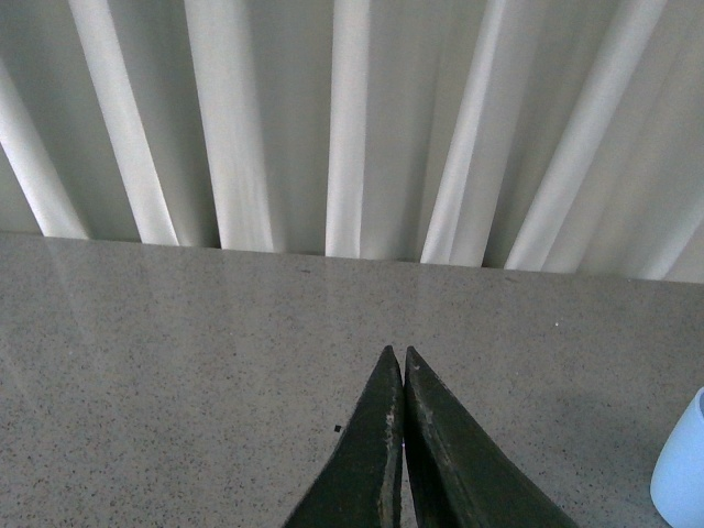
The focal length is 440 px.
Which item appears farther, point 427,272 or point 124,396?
point 427,272

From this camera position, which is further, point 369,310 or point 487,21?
point 369,310

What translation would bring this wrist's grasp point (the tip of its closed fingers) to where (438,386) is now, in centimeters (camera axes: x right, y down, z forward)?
(0.8, 0.1, -1.8)

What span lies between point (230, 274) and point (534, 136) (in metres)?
0.42

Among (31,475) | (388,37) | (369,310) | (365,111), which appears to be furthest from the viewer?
(369,310)

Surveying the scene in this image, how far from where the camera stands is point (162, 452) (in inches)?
14.42

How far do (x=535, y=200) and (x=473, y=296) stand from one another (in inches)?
5.66

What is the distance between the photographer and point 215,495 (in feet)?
1.11

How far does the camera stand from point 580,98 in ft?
1.55

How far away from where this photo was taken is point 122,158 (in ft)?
1.83

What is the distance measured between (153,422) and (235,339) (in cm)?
12.1

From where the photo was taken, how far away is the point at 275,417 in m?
0.40

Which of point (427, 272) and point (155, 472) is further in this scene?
point (427, 272)

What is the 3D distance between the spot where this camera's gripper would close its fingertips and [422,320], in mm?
424

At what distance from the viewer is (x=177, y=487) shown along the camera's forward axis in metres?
0.34

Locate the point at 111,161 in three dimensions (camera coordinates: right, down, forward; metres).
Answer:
(-0.325, -0.148, 0.590)

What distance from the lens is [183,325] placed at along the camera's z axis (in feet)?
1.64

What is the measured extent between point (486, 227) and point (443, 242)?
0.06 metres

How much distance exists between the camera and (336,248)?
61.9 centimetres

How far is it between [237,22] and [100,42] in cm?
15.4

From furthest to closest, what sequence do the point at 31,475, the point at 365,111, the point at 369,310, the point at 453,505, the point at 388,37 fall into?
the point at 369,310
the point at 365,111
the point at 388,37
the point at 31,475
the point at 453,505

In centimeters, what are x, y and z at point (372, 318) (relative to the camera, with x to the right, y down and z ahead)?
(2.5, 5.7, 51.9)

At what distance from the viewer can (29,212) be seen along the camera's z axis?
64.7cm

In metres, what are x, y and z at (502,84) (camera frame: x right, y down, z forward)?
(0.156, -0.192, 0.451)

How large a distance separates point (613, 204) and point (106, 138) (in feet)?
2.18

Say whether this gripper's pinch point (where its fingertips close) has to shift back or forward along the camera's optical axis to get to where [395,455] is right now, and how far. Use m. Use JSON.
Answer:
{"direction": "back", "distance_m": 0.034}

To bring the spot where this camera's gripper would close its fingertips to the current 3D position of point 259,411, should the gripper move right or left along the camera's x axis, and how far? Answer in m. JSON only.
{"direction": "left", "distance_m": 0.094}
